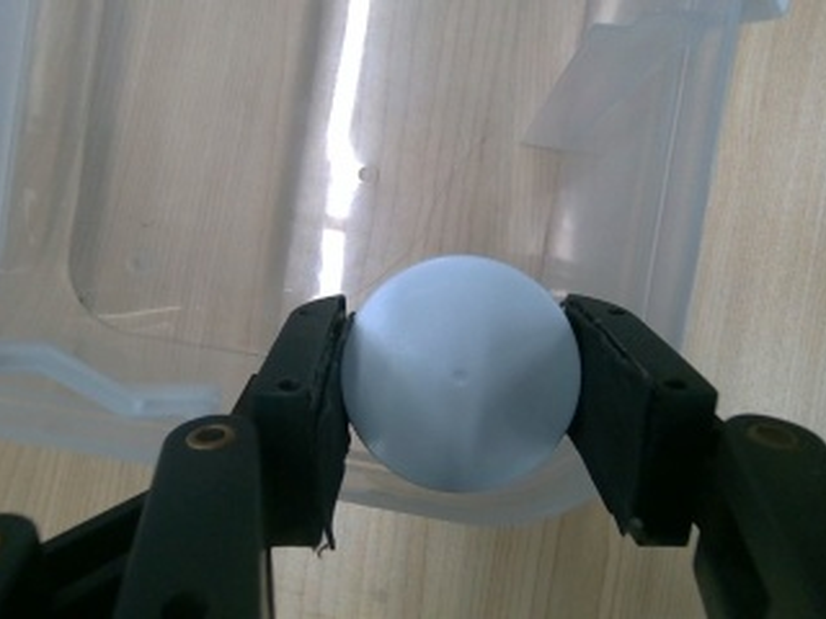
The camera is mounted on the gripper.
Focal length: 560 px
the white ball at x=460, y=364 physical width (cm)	3.5
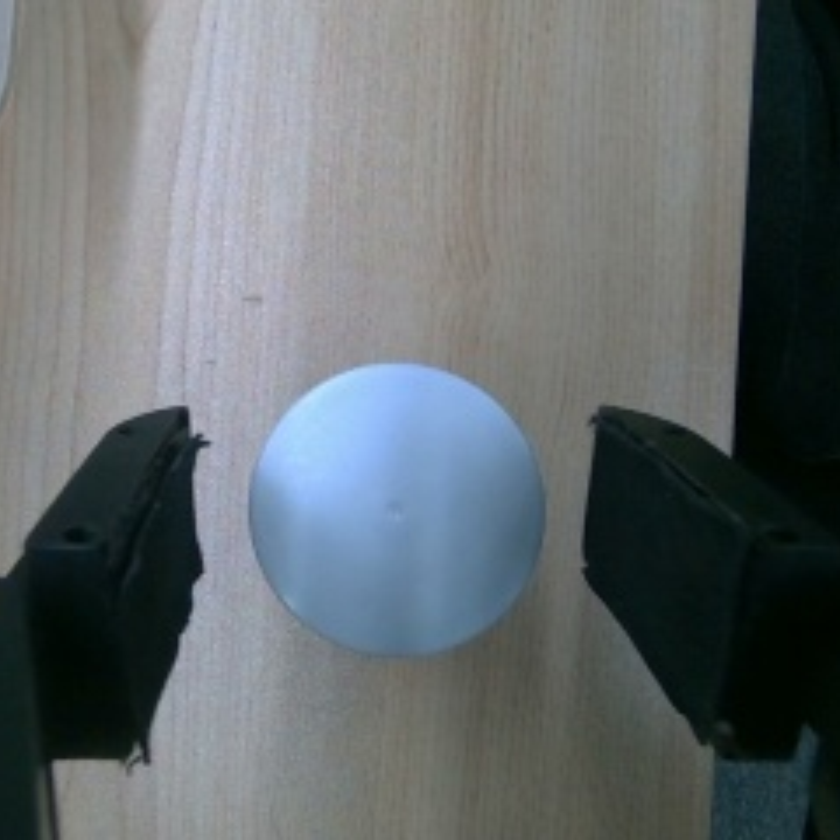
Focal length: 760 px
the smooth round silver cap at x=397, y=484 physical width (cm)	4.0
